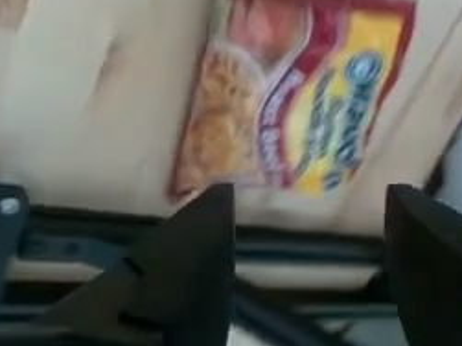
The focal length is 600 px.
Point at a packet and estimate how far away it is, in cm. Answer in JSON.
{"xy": [306, 46], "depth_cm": 30.9}
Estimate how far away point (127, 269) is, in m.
0.071
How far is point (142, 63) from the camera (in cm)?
31.7
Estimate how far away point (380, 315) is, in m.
0.469
